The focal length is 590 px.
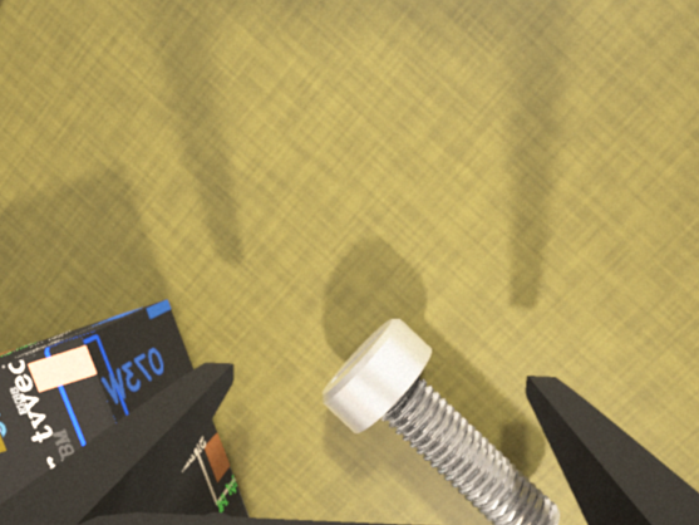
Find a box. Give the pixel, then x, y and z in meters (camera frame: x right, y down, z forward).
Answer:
[57,415], at (-0.070, 0.036, 0.144)

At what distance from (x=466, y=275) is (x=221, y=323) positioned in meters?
0.075

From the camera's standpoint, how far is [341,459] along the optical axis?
181 mm

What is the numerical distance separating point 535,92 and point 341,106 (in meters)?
0.053

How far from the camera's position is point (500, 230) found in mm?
163

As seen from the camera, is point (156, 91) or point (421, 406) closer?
point (421, 406)

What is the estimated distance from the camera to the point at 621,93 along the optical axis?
15.2cm

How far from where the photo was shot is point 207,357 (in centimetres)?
18.4

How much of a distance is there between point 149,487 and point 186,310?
0.088m

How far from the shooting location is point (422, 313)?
17.0cm

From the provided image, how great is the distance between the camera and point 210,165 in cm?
17.4

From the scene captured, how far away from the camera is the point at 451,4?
15.6 cm

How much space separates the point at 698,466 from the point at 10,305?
0.213 metres

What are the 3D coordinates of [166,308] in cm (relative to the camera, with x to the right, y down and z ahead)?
(-5.5, 1.4, 18.0)

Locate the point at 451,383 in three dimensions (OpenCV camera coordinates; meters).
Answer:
(0.030, 0.035, 0.172)

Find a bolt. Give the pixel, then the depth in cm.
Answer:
[433, 427], 15.2 cm

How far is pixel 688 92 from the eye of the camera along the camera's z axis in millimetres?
150
